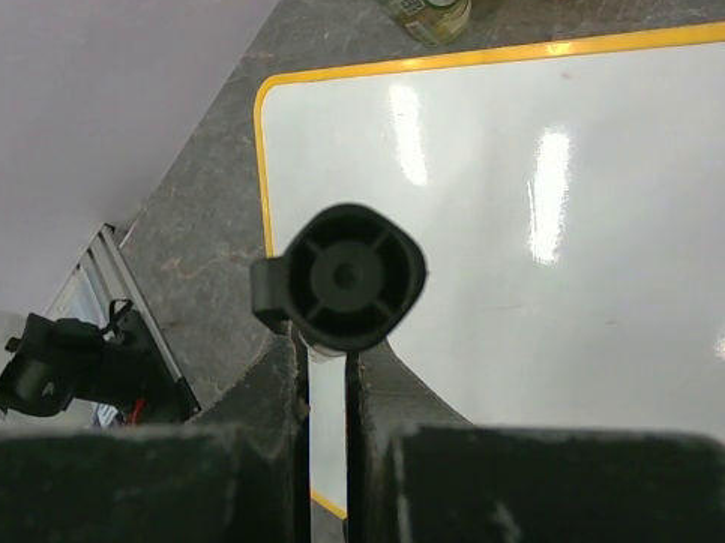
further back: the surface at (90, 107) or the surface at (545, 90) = surface at (90, 107)
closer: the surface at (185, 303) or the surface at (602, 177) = surface at (602, 177)
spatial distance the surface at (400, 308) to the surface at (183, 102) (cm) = 82.3
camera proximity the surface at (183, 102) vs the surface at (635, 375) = surface at (635, 375)
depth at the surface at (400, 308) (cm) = 7.6
